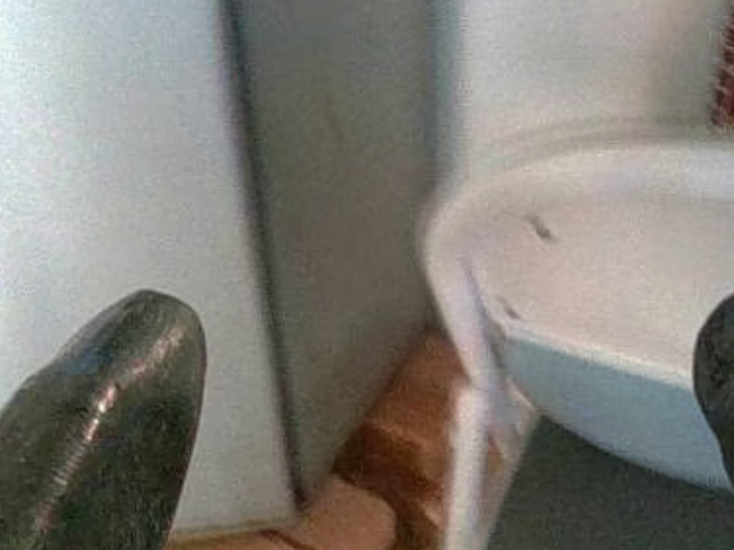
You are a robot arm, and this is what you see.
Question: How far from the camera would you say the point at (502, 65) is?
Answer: 88.4 centimeters

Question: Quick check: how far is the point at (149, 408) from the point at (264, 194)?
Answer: 56.4 centimeters

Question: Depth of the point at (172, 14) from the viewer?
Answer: 55.3 centimeters

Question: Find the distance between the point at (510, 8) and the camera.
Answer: 85.6 centimeters

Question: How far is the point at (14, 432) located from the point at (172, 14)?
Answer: 53.1 centimeters

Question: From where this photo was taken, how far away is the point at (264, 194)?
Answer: 63.7 centimeters

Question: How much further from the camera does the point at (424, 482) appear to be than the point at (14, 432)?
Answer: 88.0 centimeters

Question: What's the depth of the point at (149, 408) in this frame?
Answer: 8.2 centimeters

